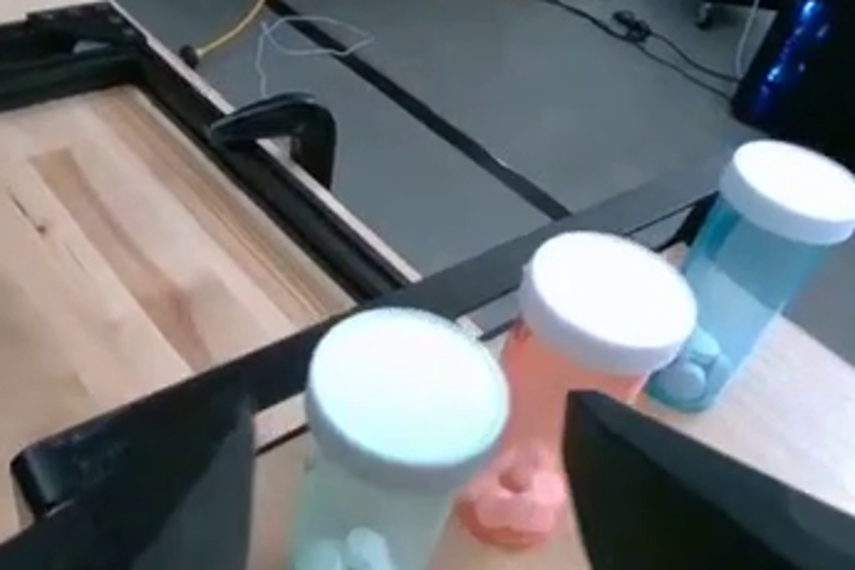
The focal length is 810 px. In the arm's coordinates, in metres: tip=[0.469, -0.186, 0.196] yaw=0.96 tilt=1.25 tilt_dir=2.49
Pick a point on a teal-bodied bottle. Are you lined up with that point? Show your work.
Teal-bodied bottle: at (390, 469)
Where the gripper would land, going straight down: (424, 421)
Offset right in the image: about -0.006 m
Offset up in the image: about -0.009 m
Image right, in the arm's axes = (cos(yaw), sin(yaw)) = (cos(0.96), sin(0.96)) = (0.574, 0.819)
Image up, in the arm's axes = (-sin(yaw), cos(yaw)) = (-0.819, 0.574)
Move = offset right * image right + offset up * image up = -0.006 * (0.574, 0.819) + (-0.009) * (-0.819, 0.574) = (0.004, -0.010) m
Target = tip + move = (0.469, -0.186) + (0.004, -0.010) = (0.473, -0.196) m
Length of the move = sqrt(0.004^2 + (-0.010)^2) = 0.011 m
Lined up (within 0.02 m)? 0.011 < 0.02, so yes
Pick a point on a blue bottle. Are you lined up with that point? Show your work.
Blue bottle: at (754, 273)
Where the gripper would land, going straight down: (424, 421)
Offset right in the image: about 0.076 m
Offset up in the image: about 0.059 m
Image right, in the arm's axes = (cos(yaw), sin(yaw)) = (cos(0.96), sin(0.96)) = (0.574, 0.819)
Image up, in the arm's axes = (-sin(yaw), cos(yaw)) = (-0.819, 0.574)
Move = offset right * image right + offset up * image up = 0.076 * (0.574, 0.819) + 0.059 * (-0.819, 0.574) = (-0.005, 0.096) m
Target = tip + move = (0.469, -0.186) + (-0.005, 0.096) = (0.464, -0.090) m
Length of the move = sqrt((-0.005)^2 + 0.096^2) = 0.096 m
Lined up (within 0.02 m)? 0.096 >= 0.02, so no
